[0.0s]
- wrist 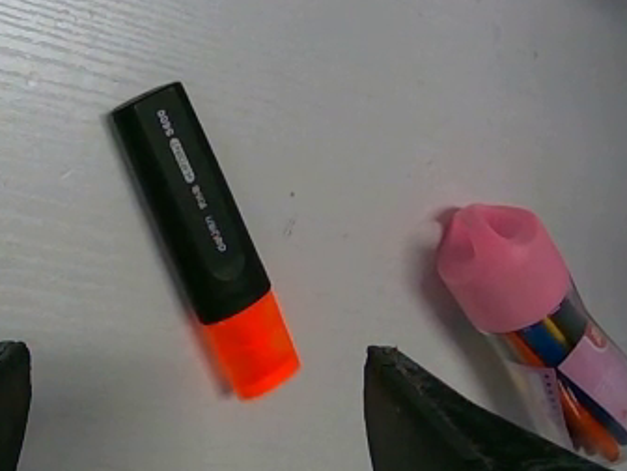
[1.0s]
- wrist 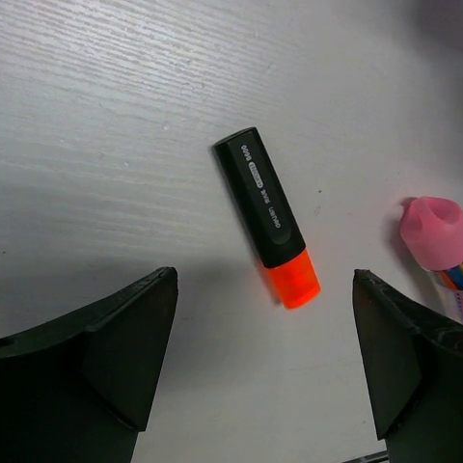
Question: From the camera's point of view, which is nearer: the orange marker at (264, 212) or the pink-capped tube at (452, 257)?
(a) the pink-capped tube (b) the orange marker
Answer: b

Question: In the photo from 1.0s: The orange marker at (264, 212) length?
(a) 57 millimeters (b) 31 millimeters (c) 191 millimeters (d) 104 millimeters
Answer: d

